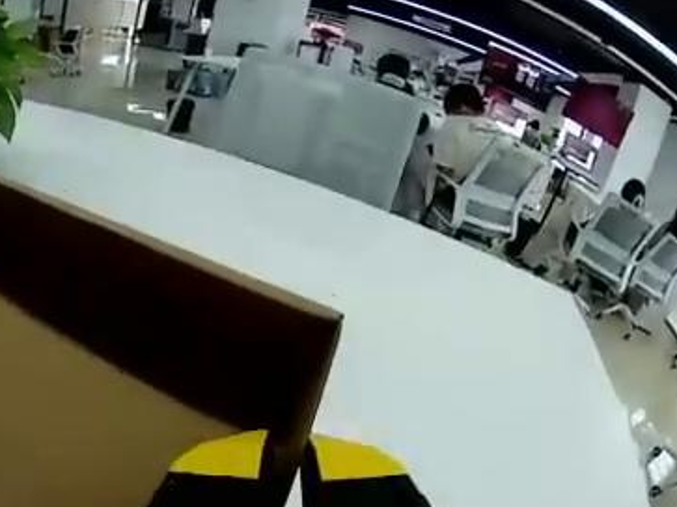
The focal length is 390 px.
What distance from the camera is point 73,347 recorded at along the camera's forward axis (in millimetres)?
135

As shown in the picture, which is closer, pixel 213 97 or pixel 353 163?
pixel 353 163

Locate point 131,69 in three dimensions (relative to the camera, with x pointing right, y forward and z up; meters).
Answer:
(-2.681, 4.340, 2.527)

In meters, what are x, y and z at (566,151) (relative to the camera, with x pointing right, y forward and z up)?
(1.898, 2.764, 0.813)

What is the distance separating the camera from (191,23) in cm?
447.3

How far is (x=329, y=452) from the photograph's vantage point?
0.097 m

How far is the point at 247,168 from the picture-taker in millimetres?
807

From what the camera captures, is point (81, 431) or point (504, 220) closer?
point (81, 431)

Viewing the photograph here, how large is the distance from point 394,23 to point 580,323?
17.927 feet

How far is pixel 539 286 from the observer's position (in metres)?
0.778

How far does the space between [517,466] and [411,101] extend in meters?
0.738

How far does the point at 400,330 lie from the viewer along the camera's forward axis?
1.594ft

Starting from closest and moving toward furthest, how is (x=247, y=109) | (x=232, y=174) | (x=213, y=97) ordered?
(x=232, y=174) < (x=247, y=109) < (x=213, y=97)

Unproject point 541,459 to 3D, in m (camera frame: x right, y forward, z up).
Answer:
(0.243, 0.361, -0.228)

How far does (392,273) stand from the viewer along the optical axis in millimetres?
609

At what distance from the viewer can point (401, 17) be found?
4885 millimetres

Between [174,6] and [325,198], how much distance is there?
5383 millimetres

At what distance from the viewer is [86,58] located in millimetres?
4287

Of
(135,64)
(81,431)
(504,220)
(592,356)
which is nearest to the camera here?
(81,431)

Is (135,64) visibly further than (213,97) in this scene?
Yes

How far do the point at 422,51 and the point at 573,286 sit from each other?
12.922 feet

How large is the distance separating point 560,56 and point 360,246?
6007mm

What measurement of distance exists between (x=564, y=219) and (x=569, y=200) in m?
0.319
